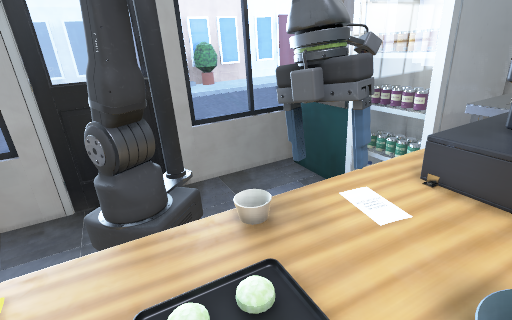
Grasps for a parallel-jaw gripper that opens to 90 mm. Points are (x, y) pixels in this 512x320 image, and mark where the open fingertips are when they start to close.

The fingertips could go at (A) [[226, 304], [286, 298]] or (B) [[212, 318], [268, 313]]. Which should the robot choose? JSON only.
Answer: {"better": "A", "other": "finger_hits_object"}

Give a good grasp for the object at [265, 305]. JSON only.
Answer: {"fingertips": [[229, 304], [283, 298]]}

